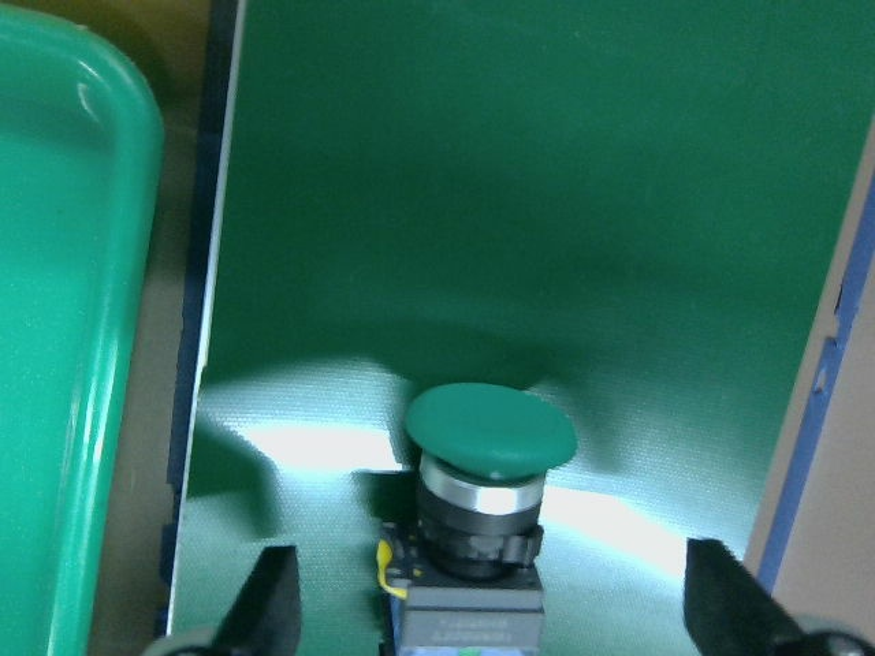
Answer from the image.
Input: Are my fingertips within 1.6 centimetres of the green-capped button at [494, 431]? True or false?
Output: False.
